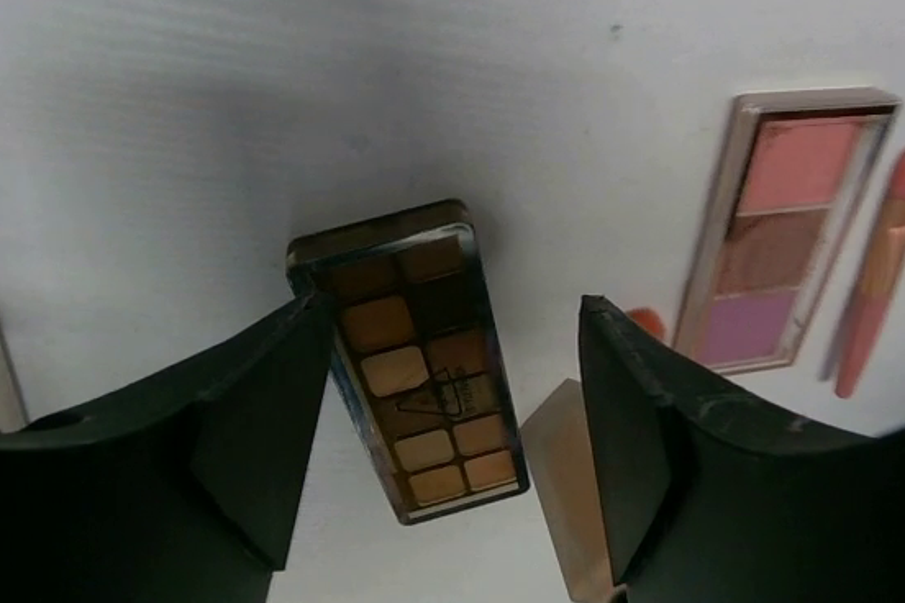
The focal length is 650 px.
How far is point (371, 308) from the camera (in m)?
0.181
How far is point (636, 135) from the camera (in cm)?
17.9
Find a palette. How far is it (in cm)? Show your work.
Position in the image: (417, 362)
Opposite edges: (338, 385), (497, 344)
Span in the image = sqrt((497 - 338)^2 + (385 - 344)^2) = 164 px
Physical span: about 5.0 cm
Depth = focal length * physical span / span in the image = 650 * 5.0 / 164 = 19.8 cm
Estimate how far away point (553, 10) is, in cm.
15.6
